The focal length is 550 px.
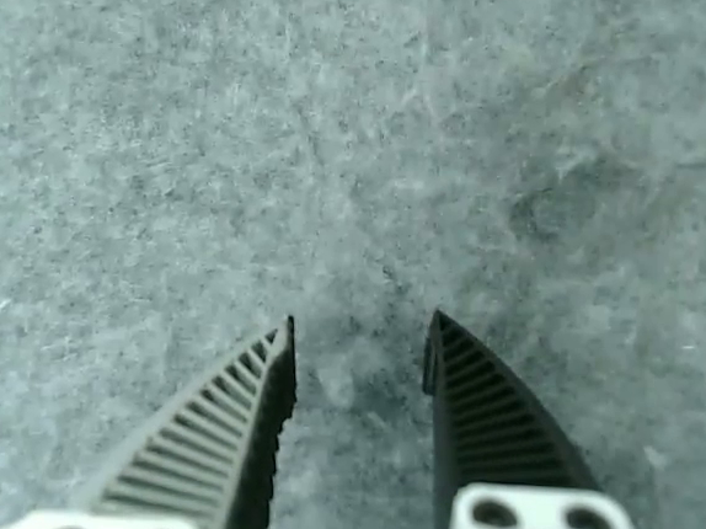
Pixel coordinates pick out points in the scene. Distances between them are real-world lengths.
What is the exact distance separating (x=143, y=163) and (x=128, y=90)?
0.89 inches

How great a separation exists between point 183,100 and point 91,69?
2.9 cm

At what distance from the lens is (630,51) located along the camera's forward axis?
0.527 feet

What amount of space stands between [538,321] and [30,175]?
5.65 inches

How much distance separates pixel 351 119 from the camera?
0.157 m

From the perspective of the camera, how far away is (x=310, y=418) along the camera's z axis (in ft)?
0.458

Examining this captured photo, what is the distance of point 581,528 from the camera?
7.3 centimetres

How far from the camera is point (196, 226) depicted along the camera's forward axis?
0.151 meters

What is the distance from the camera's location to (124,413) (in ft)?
0.463

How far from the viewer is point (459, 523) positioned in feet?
0.233

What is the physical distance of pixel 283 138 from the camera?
0.512 ft

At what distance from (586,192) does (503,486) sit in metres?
0.096

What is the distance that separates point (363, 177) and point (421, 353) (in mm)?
50

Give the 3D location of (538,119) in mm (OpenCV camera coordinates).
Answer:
(52, -40, 156)

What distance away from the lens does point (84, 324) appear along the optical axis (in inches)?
5.76

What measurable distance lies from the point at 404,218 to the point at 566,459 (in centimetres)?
8.0

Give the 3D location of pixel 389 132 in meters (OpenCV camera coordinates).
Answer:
(0.010, -0.037, 0.156)

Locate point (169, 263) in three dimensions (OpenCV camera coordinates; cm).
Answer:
(-4.9, 0.0, 14.9)
